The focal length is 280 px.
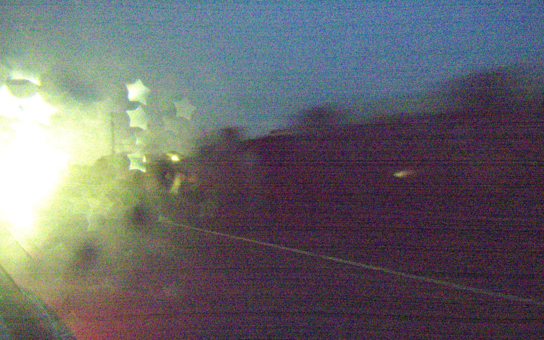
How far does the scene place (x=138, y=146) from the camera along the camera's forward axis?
35425mm

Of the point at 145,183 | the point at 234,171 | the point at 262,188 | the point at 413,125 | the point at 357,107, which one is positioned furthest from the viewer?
the point at 145,183

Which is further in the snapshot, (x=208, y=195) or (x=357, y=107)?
(x=208, y=195)

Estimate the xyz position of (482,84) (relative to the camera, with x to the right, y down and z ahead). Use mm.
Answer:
(3645, -1404, 4797)

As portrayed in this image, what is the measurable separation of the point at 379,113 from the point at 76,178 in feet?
89.6

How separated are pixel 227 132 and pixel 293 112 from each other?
268 cm

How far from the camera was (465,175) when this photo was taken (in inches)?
196

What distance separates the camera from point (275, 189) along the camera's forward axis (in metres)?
7.85

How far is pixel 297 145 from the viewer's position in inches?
289

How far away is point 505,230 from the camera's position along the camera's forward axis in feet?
14.1

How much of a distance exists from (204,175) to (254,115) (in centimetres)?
275

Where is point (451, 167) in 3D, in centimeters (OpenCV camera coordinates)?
(334, -3, 513)

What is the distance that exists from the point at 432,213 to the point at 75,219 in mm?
10382

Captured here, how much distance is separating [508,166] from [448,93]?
1686 mm

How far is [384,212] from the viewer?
217 inches

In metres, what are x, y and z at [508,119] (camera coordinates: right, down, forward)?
(3.93, -0.79, 4.62)

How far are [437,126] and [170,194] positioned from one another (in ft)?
29.7

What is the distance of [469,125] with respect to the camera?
4.97 m

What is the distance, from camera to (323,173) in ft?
22.7

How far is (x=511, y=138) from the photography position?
4591 millimetres

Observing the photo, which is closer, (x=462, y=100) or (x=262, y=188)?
(x=462, y=100)

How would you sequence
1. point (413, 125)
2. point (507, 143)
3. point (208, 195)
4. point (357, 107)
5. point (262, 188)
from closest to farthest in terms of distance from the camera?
point (507, 143) → point (413, 125) → point (357, 107) → point (262, 188) → point (208, 195)

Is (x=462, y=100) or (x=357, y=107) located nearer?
(x=462, y=100)
